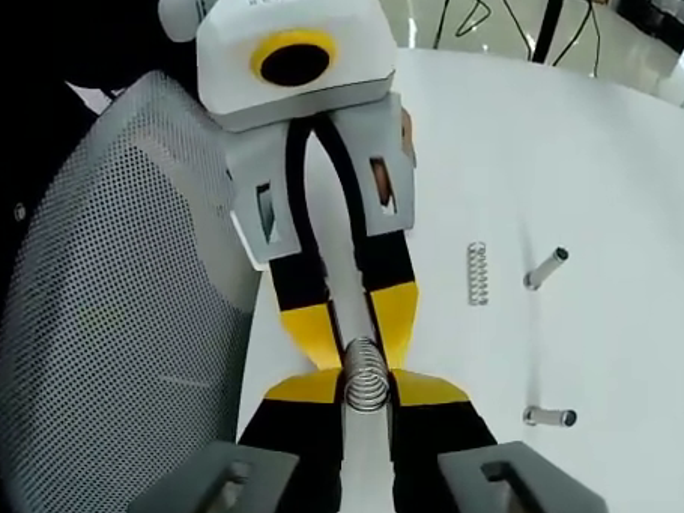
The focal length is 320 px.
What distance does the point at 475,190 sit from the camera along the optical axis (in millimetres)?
296

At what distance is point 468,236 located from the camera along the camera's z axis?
0.893 ft

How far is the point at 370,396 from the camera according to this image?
11.3 centimetres

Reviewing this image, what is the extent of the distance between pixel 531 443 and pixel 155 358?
289 mm

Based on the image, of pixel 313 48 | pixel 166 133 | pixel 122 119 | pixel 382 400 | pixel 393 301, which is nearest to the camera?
pixel 313 48

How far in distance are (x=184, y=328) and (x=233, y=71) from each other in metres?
0.201

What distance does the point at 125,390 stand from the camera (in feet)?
0.550

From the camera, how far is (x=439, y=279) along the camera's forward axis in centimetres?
25.7

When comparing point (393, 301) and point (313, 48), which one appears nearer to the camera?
point (313, 48)

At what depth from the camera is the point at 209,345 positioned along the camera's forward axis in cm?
24.5

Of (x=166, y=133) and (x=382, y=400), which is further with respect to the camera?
(x=166, y=133)

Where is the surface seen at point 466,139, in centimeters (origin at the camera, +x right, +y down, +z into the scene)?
(14.3, -13.4, 32.9)

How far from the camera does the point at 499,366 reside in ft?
0.713

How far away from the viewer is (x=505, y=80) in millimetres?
373

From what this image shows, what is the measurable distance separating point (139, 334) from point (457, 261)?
259 mm

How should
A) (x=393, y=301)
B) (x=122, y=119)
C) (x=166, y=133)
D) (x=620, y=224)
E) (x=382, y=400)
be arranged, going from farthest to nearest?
(x=620, y=224) > (x=166, y=133) > (x=122, y=119) > (x=393, y=301) > (x=382, y=400)

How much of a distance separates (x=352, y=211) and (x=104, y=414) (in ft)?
0.679

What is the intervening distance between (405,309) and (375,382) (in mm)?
36

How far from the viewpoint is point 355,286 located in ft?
0.857

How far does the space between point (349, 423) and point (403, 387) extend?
0.138 m

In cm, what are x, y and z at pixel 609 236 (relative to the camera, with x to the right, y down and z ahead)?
(28.9, -1.8, 25.5)

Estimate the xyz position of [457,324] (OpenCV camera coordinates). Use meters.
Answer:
(0.091, 0.054, 0.238)

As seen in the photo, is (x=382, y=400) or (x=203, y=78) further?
(x=382, y=400)
